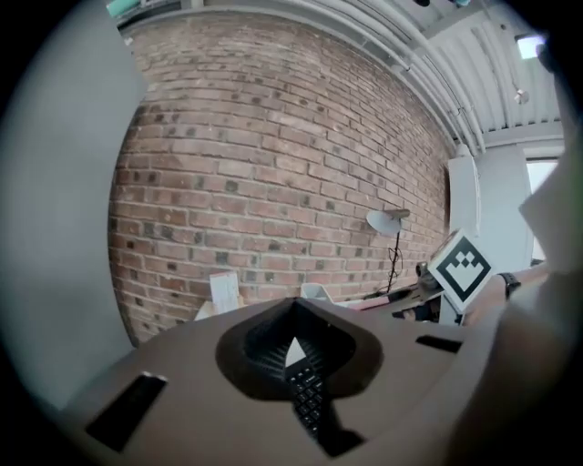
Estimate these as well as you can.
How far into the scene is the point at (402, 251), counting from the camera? around 68.2 centimeters
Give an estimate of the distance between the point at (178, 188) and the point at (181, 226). around 12.2 centimeters
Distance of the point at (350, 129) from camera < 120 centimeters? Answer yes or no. yes
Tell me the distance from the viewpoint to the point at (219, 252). around 41.9 centimeters
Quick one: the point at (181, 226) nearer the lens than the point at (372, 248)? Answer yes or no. yes
